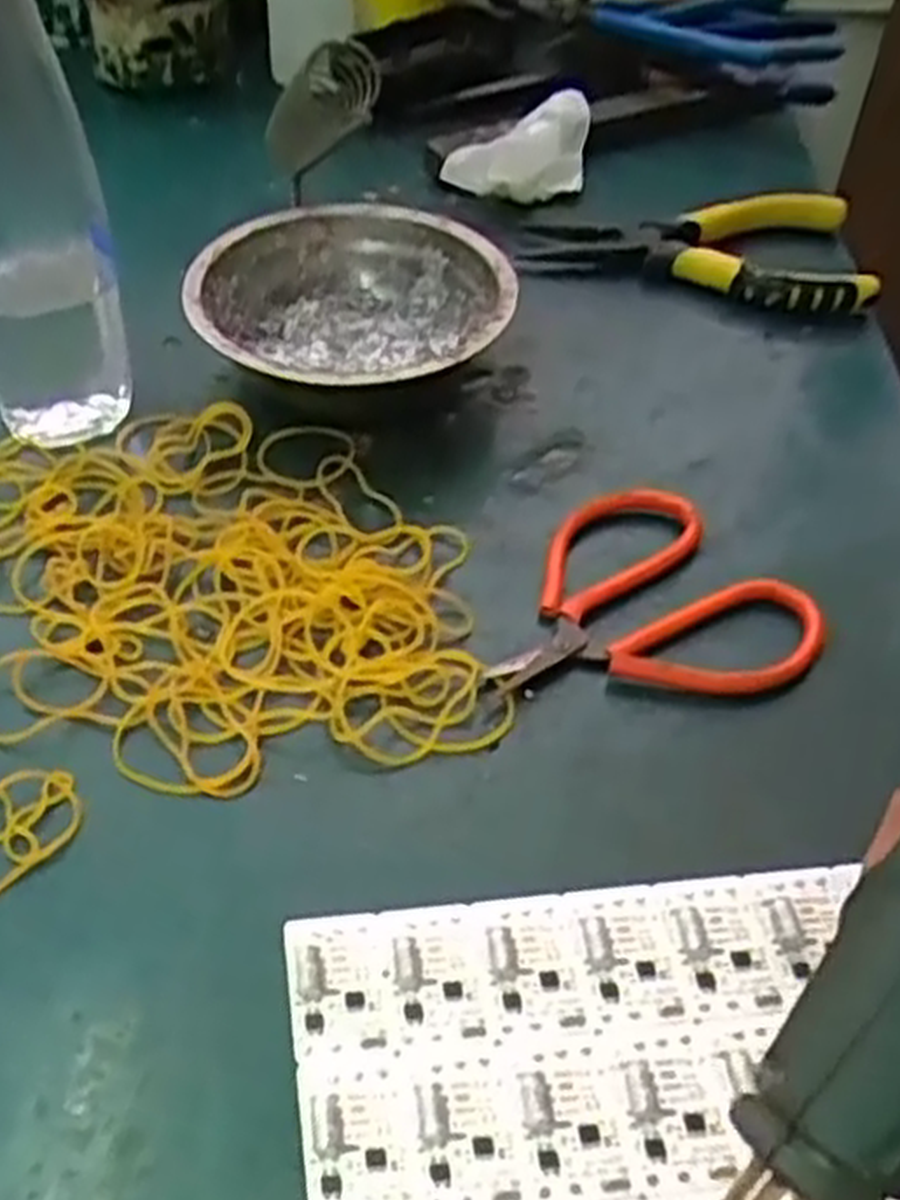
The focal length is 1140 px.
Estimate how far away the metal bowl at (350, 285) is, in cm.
45.0
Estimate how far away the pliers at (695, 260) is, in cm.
50.6
